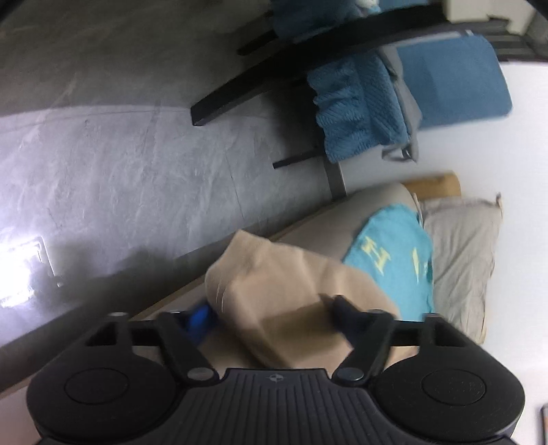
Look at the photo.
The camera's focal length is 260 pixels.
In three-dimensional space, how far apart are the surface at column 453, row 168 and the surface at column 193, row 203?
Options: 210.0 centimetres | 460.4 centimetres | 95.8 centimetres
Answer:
95.8 centimetres
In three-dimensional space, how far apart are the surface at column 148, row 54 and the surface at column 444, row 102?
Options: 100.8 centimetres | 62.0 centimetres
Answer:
100.8 centimetres
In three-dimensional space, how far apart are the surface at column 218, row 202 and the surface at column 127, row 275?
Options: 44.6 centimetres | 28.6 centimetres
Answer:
28.6 centimetres
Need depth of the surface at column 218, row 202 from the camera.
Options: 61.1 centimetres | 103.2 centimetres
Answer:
61.1 centimetres
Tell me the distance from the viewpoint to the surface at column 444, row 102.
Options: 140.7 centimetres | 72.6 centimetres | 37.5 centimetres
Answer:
72.6 centimetres
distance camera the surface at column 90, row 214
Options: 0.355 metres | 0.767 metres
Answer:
0.355 metres
